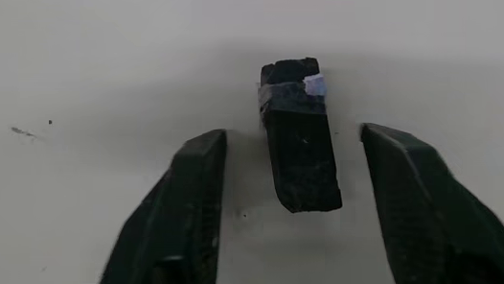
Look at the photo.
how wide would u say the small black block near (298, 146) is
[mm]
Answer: 15mm
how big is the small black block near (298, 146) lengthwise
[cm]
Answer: 3.9cm
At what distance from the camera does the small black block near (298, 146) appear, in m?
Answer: 0.094m
